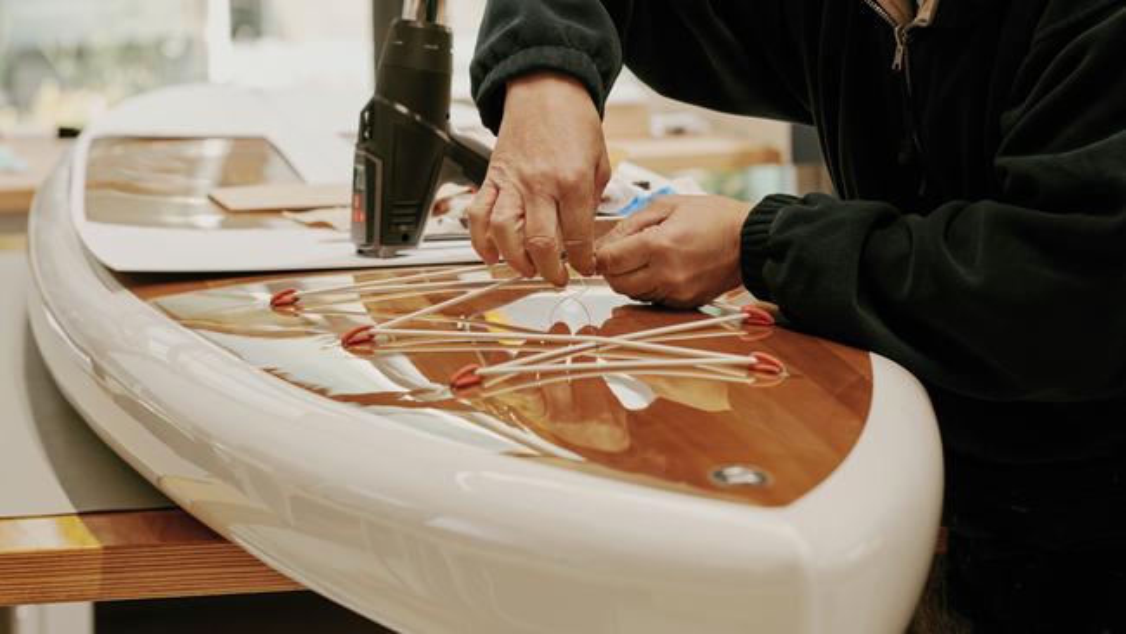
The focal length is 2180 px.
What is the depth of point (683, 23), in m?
1.94
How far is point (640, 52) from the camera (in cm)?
199.6
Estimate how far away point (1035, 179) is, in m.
1.45
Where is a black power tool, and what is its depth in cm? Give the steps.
Location: (407, 141)
Opposite edges: (388, 257), (430, 12)
Apparent size = √((430 − 388)² + (257 − 12)²) = 249 px
True size ≈ 22.0 cm
Distance = focal length × true size / apparent size = 2180 × 22.0 / 249 = 192.6 cm
